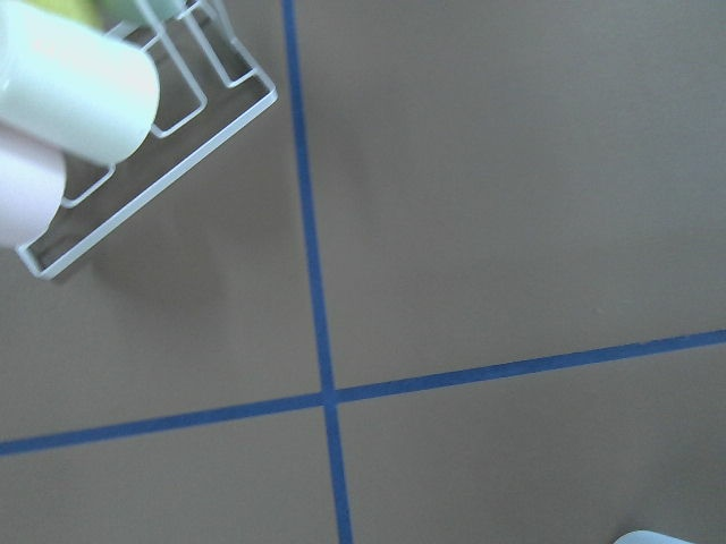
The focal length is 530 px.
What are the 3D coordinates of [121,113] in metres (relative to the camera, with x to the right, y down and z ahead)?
(-0.144, -0.096, 0.315)

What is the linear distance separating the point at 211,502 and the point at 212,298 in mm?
147

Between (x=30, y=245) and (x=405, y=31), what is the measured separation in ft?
1.14

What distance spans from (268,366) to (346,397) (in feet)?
0.20

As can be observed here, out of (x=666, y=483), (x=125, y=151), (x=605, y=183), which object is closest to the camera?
(x=125, y=151)

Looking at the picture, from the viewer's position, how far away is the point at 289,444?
0.38 m

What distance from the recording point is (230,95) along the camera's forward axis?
1.388 feet

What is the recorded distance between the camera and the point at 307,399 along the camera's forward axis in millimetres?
387

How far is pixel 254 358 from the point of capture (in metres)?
0.39

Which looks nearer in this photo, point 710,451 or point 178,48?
point 710,451

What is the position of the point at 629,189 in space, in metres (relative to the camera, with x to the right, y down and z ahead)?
(0.206, -0.066, 0.409)

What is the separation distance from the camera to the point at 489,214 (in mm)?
409

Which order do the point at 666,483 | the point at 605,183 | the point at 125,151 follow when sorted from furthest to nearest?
the point at 605,183 → the point at 666,483 → the point at 125,151

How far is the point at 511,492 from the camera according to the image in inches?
14.66

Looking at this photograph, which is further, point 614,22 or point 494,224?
point 614,22

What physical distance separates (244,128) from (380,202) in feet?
0.41

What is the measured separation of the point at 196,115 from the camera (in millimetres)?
421

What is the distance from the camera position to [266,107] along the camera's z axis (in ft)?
1.40

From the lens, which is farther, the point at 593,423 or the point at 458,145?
the point at 458,145

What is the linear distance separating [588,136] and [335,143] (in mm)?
201

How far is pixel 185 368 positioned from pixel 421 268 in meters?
0.19

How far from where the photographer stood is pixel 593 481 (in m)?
0.37

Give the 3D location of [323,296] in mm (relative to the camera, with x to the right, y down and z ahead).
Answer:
(-30, 16, 400)
